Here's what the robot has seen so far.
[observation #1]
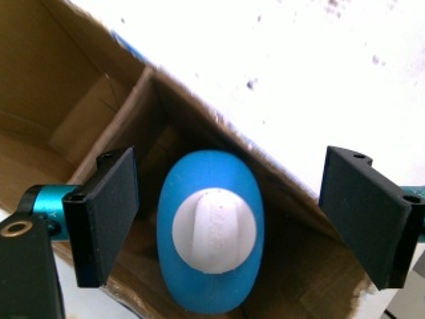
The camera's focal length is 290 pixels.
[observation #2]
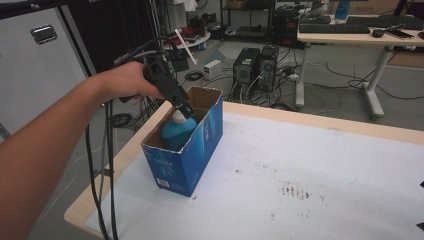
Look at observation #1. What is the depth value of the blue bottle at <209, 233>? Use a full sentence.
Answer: In camera coordinates, the blue bottle at <209, 233> has a depth of 104mm.
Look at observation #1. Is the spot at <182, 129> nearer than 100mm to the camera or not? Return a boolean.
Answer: False
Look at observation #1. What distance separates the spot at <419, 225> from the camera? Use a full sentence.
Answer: Seen from the camera, the spot at <419, 225> lies at a depth of 69mm.
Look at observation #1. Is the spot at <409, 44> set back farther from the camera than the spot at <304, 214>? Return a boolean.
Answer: True
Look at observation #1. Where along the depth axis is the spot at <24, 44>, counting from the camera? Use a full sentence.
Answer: The distance between the lens and the spot at <24, 44> is 190mm.
